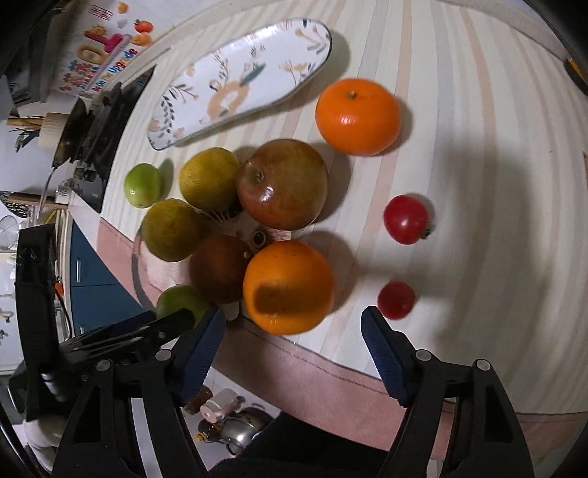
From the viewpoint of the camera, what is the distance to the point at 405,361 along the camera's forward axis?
6.6 cm

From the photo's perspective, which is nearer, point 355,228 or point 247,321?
point 355,228

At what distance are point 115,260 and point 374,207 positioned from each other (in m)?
0.419

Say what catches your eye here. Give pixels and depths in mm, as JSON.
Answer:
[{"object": "striped tablecloth", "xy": [478, 184], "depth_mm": 122}, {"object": "floral oval plate", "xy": [239, 85], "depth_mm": 208}]

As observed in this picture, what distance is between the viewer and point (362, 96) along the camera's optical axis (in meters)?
0.116

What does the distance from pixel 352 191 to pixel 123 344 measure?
0.184 meters

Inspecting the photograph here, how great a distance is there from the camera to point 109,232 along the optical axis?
1.125 feet

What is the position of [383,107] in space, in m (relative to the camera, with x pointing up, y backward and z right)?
(0.090, -0.115, 0.058)

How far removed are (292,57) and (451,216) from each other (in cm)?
22.1

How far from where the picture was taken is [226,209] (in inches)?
7.83

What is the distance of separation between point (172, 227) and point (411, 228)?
18.1cm

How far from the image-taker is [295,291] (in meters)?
0.113

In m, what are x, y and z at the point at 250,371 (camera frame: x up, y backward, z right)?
(-0.118, -0.195, -0.041)

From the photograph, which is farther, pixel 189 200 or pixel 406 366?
pixel 189 200

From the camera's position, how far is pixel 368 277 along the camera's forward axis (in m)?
0.156

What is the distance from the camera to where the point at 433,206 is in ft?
0.453

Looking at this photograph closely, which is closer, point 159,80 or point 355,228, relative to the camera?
point 355,228

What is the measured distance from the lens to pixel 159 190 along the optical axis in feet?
0.809
